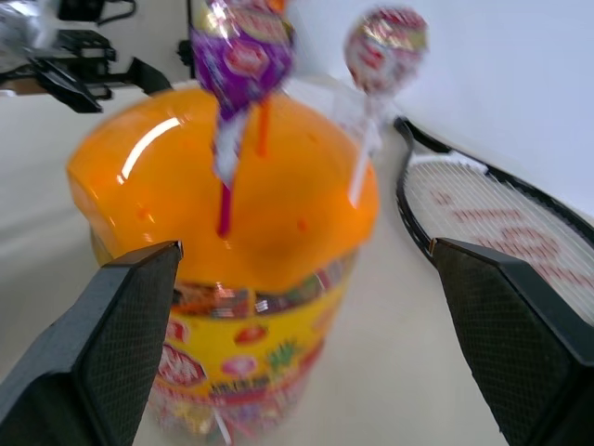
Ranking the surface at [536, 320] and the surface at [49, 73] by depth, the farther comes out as the surface at [49, 73].
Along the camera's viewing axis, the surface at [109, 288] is 6.9 cm out.
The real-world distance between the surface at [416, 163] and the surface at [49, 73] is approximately 43.7 cm.
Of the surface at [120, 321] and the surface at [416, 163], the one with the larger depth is the surface at [416, 163].
